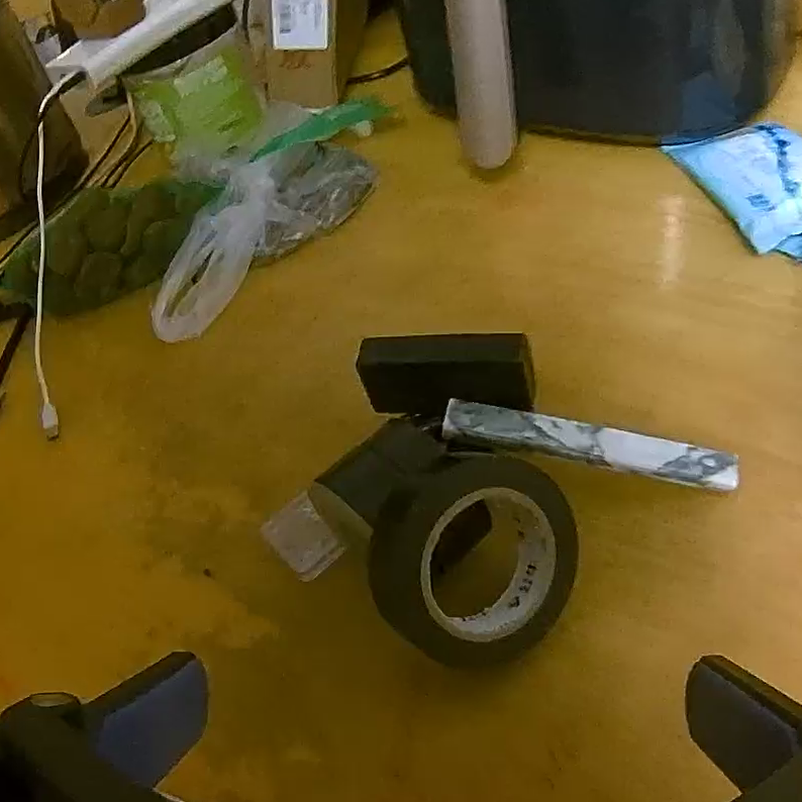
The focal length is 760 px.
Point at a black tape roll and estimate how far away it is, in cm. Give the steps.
Location: (521, 502)
Opposite edges: (408, 640), (546, 474)
Size in pixels = sqrt((546 - 408)**2 + (640 - 474)**2) = 216 px
Actual size ~ 7.3 cm
Depth = focal length * actual size / size in pixels = 760 * 7.3 / 216 = 25.7 cm
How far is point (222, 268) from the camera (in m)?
0.429
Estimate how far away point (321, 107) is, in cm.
51.9
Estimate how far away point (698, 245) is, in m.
0.379
